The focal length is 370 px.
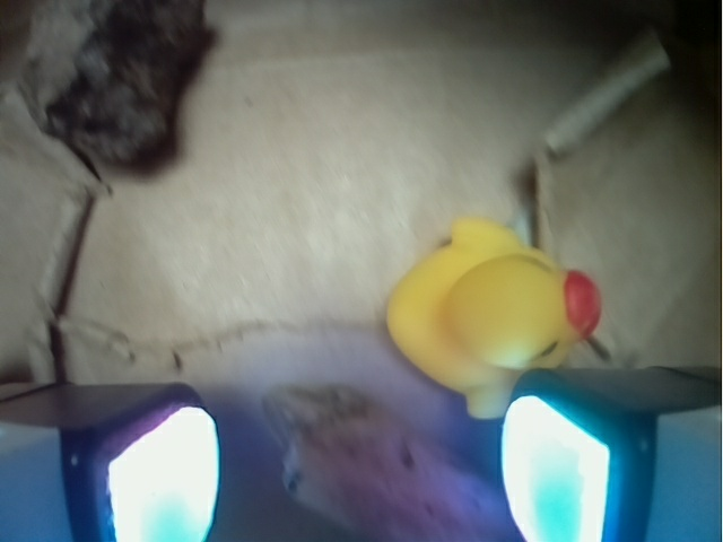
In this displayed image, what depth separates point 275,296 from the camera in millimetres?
80

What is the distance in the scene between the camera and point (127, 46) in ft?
0.208

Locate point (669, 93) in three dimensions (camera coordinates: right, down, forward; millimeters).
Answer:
(74, -42, 76)

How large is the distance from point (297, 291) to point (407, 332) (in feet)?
0.082

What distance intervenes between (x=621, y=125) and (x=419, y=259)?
0.053 meters

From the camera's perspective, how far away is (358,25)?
0.083 metres

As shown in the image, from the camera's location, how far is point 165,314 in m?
0.080

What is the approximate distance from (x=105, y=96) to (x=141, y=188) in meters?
0.024

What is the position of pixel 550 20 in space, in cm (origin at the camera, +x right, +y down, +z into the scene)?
(4.8, -6.0, 8.1)

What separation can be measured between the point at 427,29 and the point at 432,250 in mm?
51

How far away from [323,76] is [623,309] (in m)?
0.083

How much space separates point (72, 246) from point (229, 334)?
0.042m

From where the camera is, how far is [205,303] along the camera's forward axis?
8.1cm

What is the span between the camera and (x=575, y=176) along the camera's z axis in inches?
3.00

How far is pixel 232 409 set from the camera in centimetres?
7.8

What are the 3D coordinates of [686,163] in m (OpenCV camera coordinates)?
(0.077, -0.025, 0.075)

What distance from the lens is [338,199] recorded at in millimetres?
82

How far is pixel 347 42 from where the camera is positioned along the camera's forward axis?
8.3 cm
